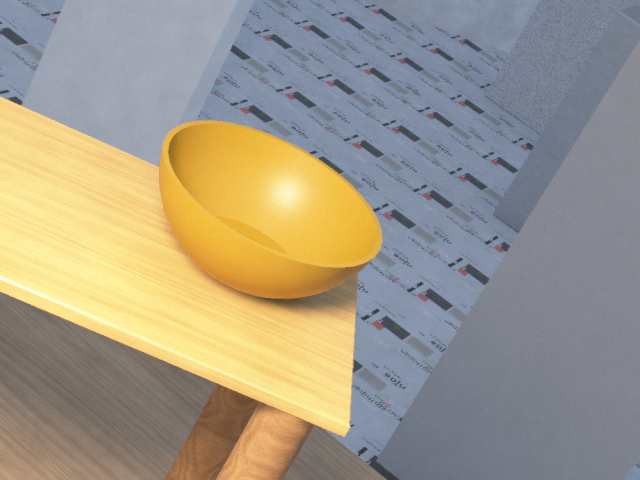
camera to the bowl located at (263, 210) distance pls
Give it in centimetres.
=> Depth: 82.9 cm.
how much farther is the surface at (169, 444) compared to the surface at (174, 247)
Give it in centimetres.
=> Roughly 29.3 cm.
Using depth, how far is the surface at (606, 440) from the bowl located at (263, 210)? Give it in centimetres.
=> roughly 144.2 cm
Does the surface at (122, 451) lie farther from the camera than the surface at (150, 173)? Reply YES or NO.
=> YES.
